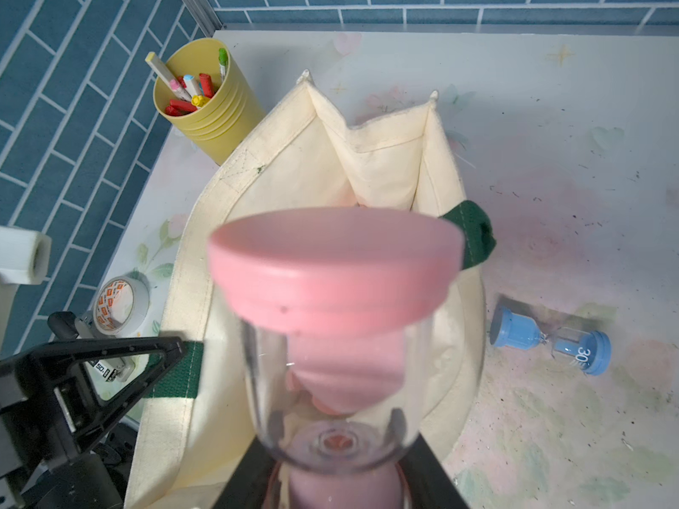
Which of point (139, 116) and point (491, 485) is at the front, depth-wise? Answer in a sentence. Point (491, 485) is the nearer one.
Give the range difference of point (84, 169) relative to point (180, 392). Tell me briefly. 284 millimeters more distance.
what depth is point (74, 192) at
Answer in a sentence. The depth is 482 millimeters.
If I'm looking through this camera, how far away is point (459, 125)? Tell me briefly. 439 millimeters from the camera.
What's the distance to point (79, 267) from the camera position? Answer in a sentence. It's roughly 509 millimeters from the lens.
Determine the distance from point (180, 392) to point (139, 116). Tell me briefly. Looks like 568 millimeters.
Measure how far point (74, 192) and point (491, 485) are from each other. Tell me briefly. Approximately 733 millimeters.
